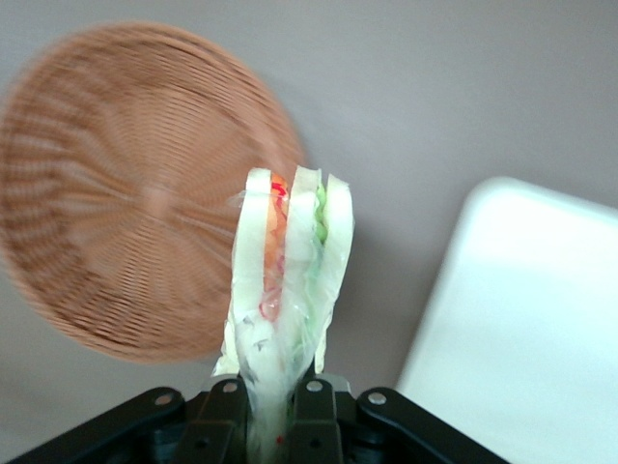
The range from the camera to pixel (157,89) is 34.6 centimeters.
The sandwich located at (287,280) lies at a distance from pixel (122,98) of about 30.2 centimeters.
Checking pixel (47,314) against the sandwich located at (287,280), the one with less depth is the sandwich located at (287,280).
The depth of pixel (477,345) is 36.6 centimeters.
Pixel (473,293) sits 35.8 centimeters from the camera.
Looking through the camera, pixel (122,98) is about 35.1 centimeters away.
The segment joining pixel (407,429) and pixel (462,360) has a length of 31.0 centimeters.
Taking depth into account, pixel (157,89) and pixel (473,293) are 35.4 centimeters apart.
